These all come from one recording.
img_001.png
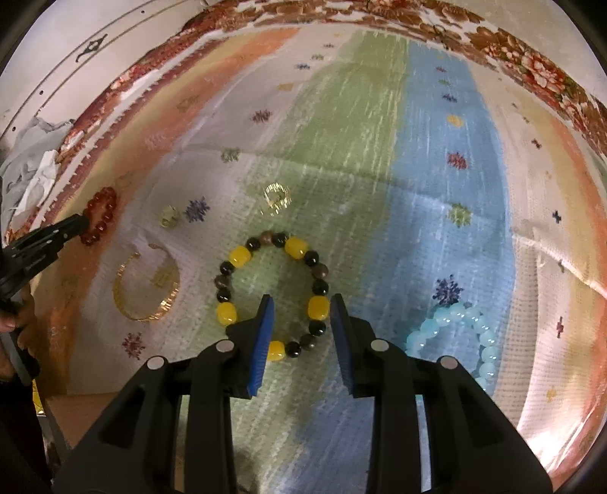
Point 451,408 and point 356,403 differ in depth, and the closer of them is point 451,408.
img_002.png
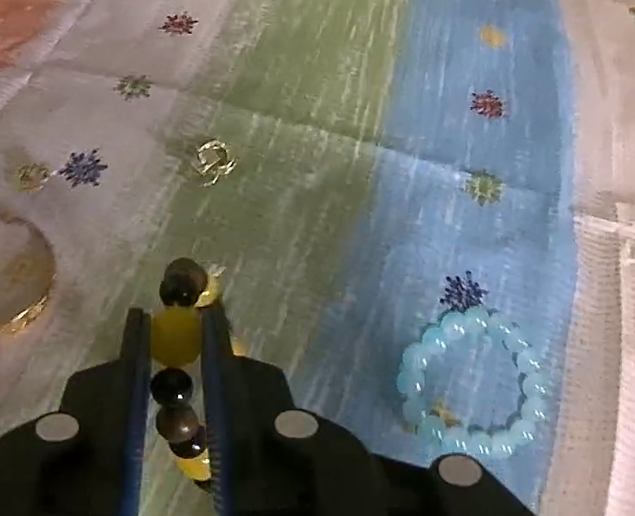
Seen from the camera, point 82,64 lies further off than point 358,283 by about 4 cm.
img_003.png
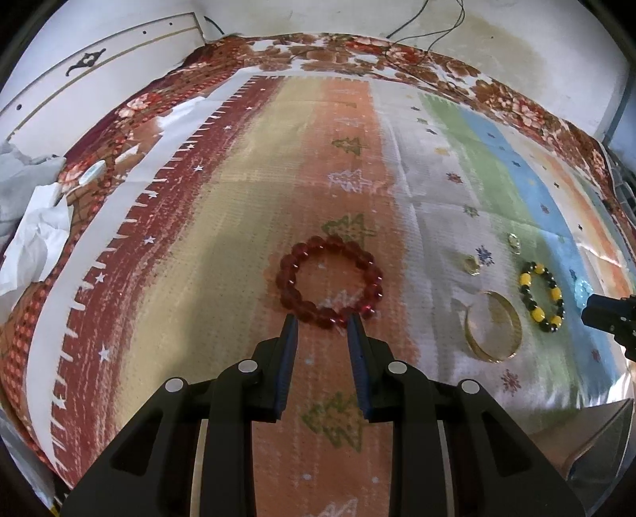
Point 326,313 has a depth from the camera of 15 cm.
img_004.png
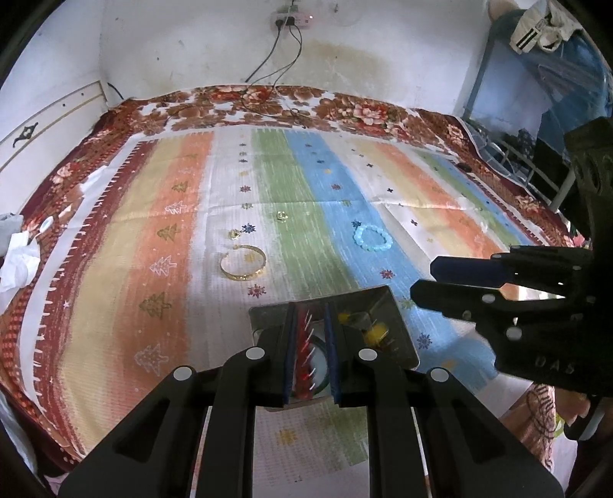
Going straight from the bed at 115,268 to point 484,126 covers 197 cm.
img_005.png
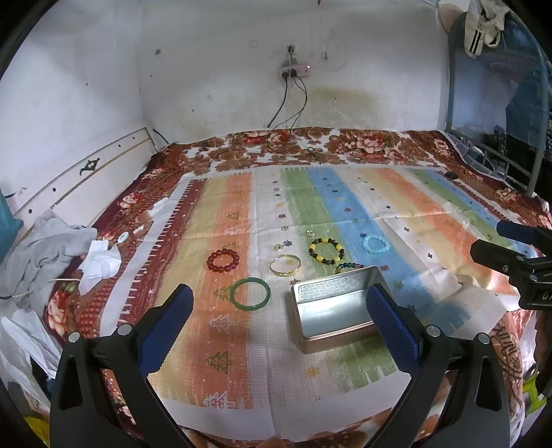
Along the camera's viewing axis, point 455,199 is 64 cm out.
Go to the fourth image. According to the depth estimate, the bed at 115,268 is 26 cm from the camera.
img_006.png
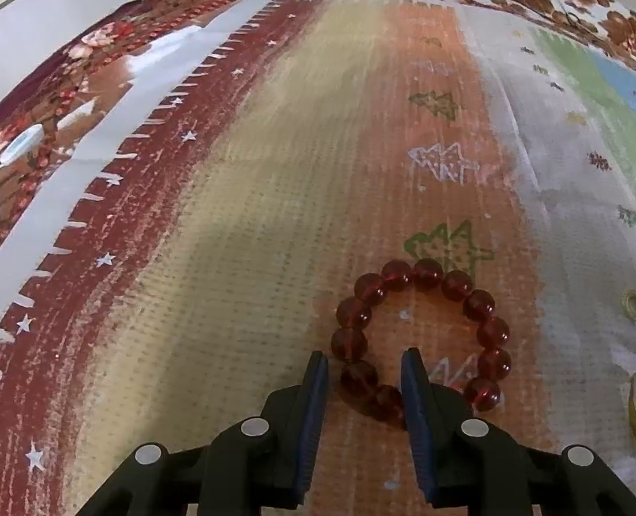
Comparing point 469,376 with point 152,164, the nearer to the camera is point 469,376.
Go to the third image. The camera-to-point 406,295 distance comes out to 17 cm.
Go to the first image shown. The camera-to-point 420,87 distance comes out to 21 cm.
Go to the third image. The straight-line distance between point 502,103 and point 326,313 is 98 cm.
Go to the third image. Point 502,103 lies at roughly 55 cm from the camera.
